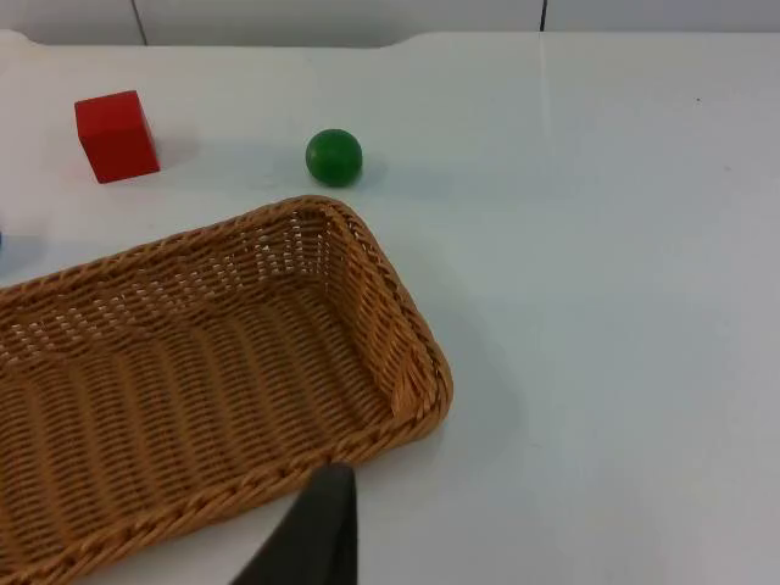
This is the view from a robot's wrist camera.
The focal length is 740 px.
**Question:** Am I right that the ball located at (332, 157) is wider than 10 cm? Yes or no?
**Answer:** no

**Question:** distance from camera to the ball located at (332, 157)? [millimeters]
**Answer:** 572 mm

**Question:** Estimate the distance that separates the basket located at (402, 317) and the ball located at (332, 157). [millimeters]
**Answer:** 202 mm

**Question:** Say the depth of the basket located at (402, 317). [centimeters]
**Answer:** 42.0 cm

